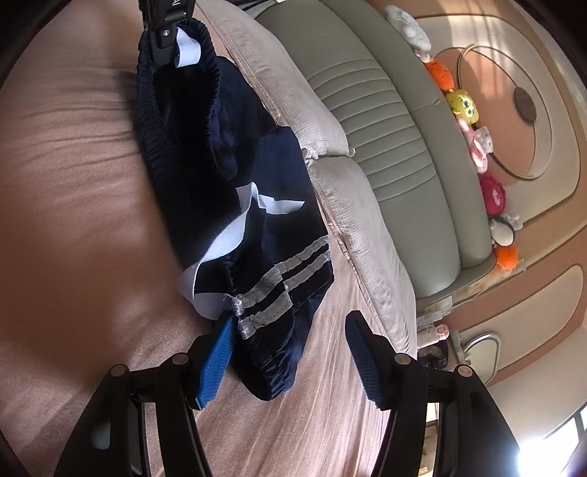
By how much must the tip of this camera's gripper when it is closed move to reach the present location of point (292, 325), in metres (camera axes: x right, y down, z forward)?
(-0.002, 0.008, 0.008)

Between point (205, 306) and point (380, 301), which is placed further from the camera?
point (380, 301)

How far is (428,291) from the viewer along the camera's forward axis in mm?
871

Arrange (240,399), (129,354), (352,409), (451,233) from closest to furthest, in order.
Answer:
1. (129,354)
2. (240,399)
3. (352,409)
4. (451,233)

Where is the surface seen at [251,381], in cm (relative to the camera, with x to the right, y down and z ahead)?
(-2.4, 7.3, 11.4)

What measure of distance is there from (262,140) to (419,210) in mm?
728

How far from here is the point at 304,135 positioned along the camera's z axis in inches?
15.76

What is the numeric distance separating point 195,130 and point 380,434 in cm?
45.6

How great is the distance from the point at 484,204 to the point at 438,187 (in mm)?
288

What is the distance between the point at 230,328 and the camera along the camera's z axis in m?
0.105

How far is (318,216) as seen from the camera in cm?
28.8

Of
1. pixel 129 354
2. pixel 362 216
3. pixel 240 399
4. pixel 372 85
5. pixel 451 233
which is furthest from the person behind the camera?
pixel 451 233

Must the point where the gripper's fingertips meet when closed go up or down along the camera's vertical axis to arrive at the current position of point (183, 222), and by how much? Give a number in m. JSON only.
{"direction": "up", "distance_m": 0.054}

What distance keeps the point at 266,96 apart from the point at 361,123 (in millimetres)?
447

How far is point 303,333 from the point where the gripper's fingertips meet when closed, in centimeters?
6.4

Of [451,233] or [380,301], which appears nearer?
[380,301]

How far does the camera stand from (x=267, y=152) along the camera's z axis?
0.819 feet

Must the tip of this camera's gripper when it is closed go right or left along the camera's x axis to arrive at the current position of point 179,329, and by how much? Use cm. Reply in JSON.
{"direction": "left", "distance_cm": 5.9}

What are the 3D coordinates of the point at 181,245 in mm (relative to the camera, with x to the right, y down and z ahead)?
(-62, -5, 115)

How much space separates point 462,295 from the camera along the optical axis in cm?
91.7

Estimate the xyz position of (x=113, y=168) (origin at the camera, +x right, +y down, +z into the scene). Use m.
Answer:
(-0.096, -0.046, 0.085)

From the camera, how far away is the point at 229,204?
0.409 ft

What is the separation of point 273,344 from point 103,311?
3.55 inches

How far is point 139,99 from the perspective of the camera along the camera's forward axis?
89 millimetres

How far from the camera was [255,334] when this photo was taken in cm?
11.8

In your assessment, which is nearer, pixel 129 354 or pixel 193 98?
pixel 129 354

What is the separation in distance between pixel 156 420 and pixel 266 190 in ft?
0.691
